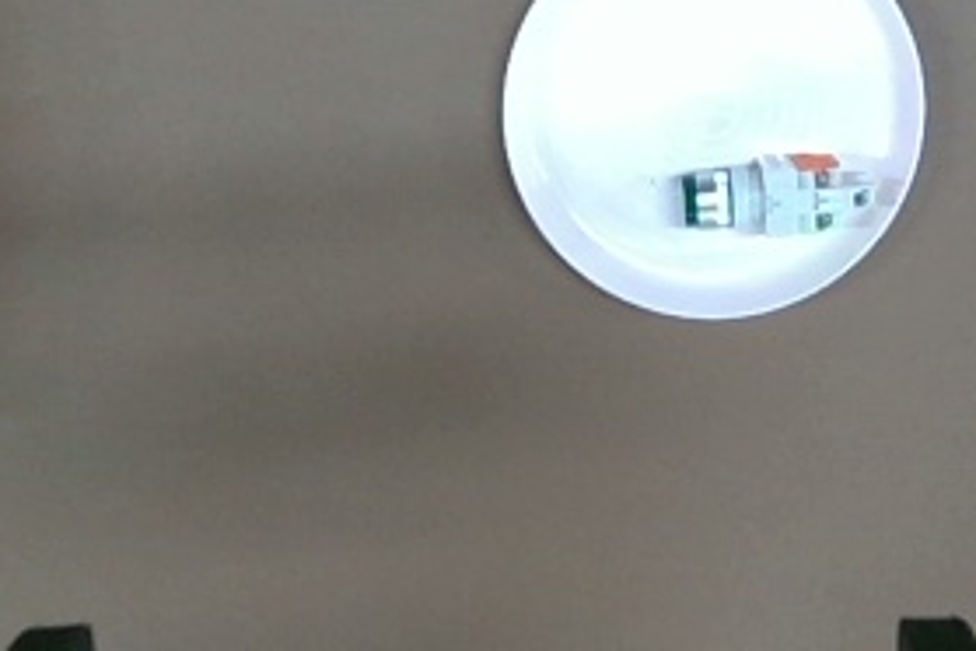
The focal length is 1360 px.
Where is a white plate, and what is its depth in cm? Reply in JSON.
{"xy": [715, 33], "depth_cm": 60.4}
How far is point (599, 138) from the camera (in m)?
0.610
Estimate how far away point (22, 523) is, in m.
0.649
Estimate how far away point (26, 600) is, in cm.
65.5
